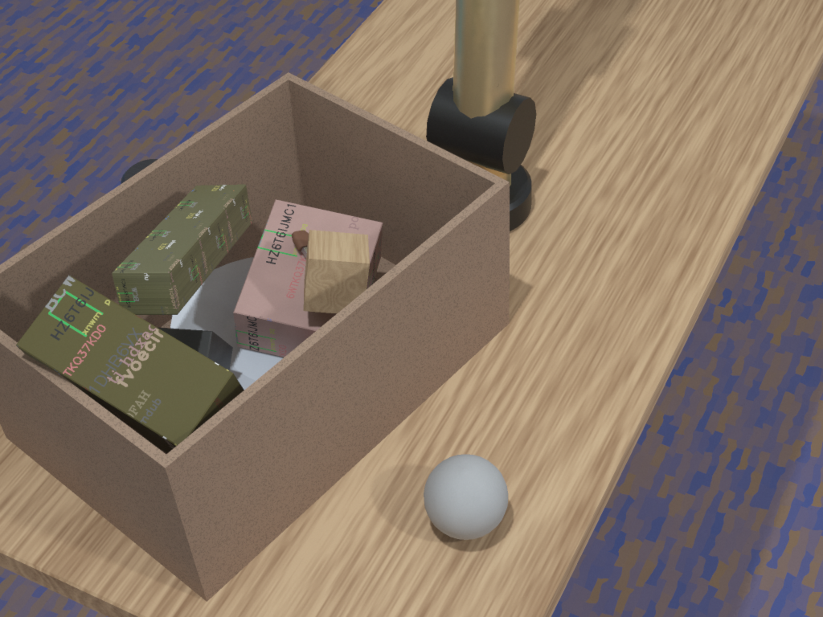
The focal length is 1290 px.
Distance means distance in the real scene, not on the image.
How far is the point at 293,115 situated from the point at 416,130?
218mm

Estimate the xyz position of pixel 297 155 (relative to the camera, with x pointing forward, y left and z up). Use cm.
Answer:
(124.8, 11.0, 14.9)

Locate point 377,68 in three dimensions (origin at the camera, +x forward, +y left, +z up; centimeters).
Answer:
(148.4, 3.9, 27.7)

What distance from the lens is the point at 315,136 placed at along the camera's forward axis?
3.977ft

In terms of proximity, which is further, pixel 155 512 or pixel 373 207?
pixel 373 207

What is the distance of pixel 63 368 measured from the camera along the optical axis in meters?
0.933

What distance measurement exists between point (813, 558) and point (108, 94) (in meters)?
1.947

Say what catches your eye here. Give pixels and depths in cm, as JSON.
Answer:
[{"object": "box", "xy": [182, 250], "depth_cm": 98.8}, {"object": "ball", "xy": [465, 496], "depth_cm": 98.1}]

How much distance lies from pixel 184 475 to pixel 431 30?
0.797m

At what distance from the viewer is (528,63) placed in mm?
1475

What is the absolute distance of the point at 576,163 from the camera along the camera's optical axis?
134.5 centimetres

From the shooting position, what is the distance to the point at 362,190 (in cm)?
121.0

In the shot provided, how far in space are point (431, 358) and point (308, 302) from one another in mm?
119

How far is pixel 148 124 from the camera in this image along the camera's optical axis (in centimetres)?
300.9

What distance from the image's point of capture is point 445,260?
1045mm

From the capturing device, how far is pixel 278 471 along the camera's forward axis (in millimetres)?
993

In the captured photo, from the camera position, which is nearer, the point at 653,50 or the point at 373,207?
the point at 373,207

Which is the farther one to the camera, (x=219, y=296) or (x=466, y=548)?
(x=219, y=296)
